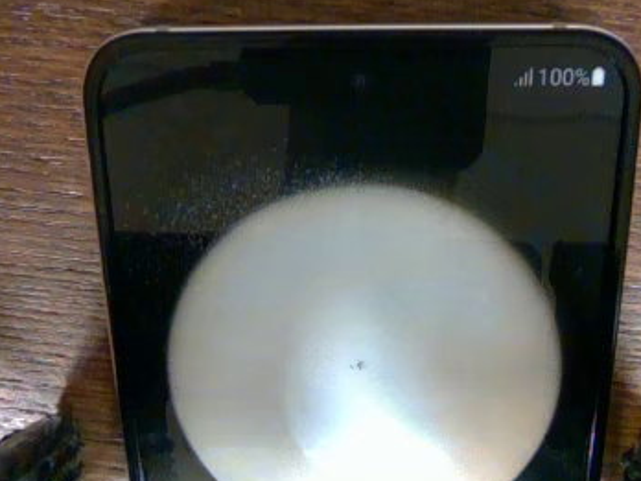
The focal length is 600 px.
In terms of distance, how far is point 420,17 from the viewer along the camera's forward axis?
80 millimetres

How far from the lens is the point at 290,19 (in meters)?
0.082

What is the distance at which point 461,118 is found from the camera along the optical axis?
7.5cm

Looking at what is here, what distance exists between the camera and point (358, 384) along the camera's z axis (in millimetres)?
81

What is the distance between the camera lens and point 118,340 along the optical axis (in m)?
0.087

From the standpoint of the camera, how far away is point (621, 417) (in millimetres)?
91

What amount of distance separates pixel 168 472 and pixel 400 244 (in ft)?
0.162

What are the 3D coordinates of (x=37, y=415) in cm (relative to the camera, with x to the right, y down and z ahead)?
(-4.6, 2.8, 10.0)

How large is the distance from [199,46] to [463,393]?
57mm

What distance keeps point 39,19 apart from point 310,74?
39 mm

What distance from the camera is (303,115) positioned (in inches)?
3.02

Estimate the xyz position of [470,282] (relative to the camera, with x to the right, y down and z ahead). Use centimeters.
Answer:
(2.0, 0.6, 7.8)

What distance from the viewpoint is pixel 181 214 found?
0.081 m

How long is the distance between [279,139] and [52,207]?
3.7 cm

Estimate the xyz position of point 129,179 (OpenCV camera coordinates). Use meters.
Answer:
(-0.025, -0.008, 0.081)

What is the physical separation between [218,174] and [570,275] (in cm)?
4.9

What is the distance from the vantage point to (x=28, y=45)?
86mm
